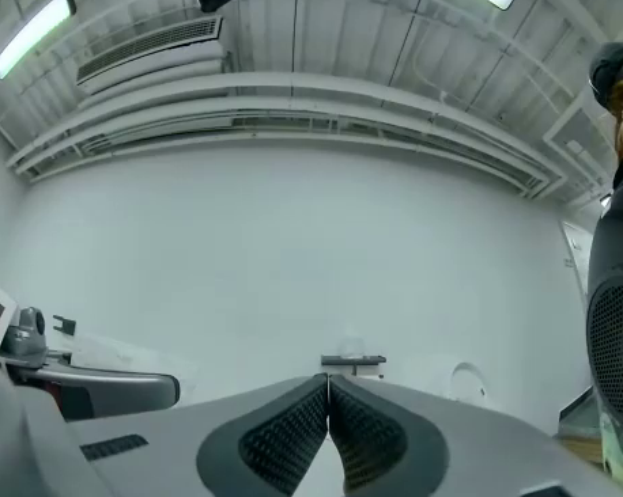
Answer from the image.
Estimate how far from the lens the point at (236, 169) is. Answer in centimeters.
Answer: about 140.7 cm
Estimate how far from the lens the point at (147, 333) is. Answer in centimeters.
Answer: about 88.5 cm
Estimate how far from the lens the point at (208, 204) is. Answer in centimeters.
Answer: about 125.7 cm
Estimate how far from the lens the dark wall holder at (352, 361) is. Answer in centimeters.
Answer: about 79.7 cm
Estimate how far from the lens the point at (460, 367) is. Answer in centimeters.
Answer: about 87.2 cm
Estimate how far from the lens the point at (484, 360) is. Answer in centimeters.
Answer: about 88.8 cm
